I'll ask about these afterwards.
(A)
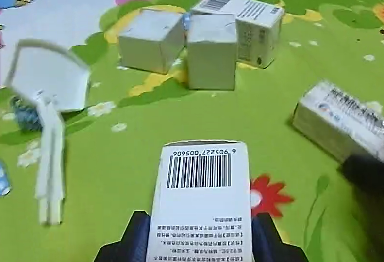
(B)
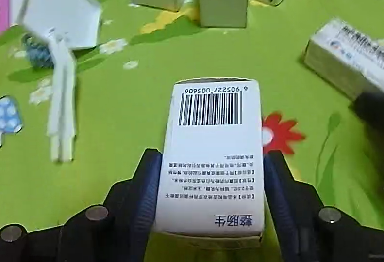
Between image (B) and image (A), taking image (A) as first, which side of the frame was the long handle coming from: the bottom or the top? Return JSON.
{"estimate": "the bottom"}

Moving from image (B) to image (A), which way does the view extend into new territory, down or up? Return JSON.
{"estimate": "up"}

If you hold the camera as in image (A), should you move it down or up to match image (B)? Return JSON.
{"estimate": "down"}

